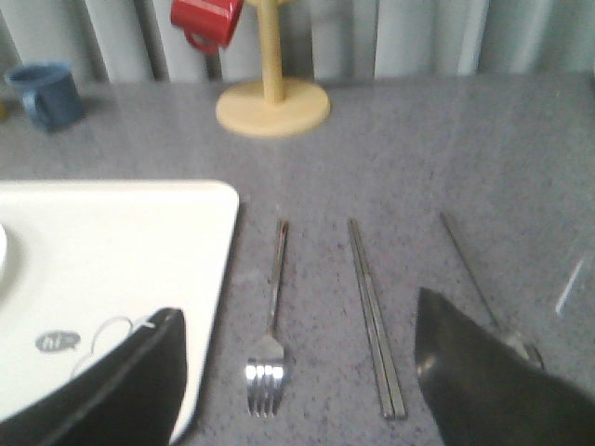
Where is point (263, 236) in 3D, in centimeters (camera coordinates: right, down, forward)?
(-2.8, 2.2, 41.4)

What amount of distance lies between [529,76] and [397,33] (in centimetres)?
19.3

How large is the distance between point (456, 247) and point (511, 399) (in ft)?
1.112

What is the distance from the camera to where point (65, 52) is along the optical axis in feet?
2.214

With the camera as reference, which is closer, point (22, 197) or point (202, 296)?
point (202, 296)

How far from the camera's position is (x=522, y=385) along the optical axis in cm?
7.5

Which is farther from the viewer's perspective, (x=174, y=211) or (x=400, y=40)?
(x=400, y=40)

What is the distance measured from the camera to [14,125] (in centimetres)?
58.1

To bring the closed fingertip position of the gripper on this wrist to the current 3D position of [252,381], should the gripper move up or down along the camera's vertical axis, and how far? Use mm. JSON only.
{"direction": "down", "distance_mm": 81}

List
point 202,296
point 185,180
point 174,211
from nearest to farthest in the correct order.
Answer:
point 202,296
point 174,211
point 185,180

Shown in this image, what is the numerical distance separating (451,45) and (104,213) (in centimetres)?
50.7

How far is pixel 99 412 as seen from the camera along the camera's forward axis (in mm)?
71

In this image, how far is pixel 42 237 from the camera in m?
0.418

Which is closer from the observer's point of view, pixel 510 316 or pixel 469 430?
pixel 469 430

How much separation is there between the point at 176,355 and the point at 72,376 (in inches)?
9.91

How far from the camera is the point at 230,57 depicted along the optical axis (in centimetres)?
66.9

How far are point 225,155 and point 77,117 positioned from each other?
220 mm

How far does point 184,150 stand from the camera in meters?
0.526

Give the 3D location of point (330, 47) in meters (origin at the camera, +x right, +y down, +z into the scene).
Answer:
(0.050, -0.232, 0.648)

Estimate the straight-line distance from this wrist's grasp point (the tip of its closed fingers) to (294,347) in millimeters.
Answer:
221

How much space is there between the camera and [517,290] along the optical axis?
1.177 feet

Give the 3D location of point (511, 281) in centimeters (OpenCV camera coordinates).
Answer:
(17.2, 5.5, 36.5)

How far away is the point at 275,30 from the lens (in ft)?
1.741

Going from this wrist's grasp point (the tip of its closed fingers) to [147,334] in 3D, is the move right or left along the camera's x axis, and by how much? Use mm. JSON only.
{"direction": "left", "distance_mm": 34}

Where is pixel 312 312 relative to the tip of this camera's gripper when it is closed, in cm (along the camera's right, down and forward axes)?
(1.1, 4.5, 23.3)

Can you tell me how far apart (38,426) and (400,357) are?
0.284m

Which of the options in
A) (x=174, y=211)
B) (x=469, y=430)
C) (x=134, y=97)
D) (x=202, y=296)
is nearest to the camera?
(x=469, y=430)
